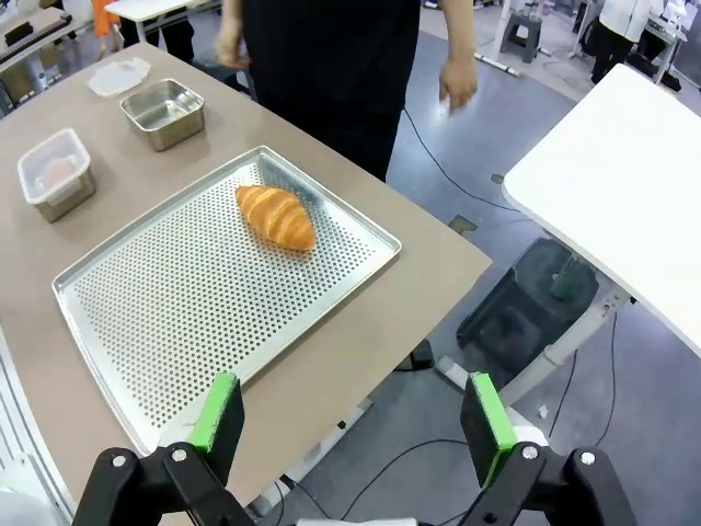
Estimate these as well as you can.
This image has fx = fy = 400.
Compare the true physical dimensions of the bread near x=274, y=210 and the perforated metal tray near x=186, y=298. Which is smaller?
=> The bread.
To be placed on the perforated metal tray near x=186, y=298, does the bread have to go down or up in the frame?
=> Down.
Say right or left: which way should the perforated metal tray near x=186, y=298 move to be centred horizontally in this photo?
=> Right.
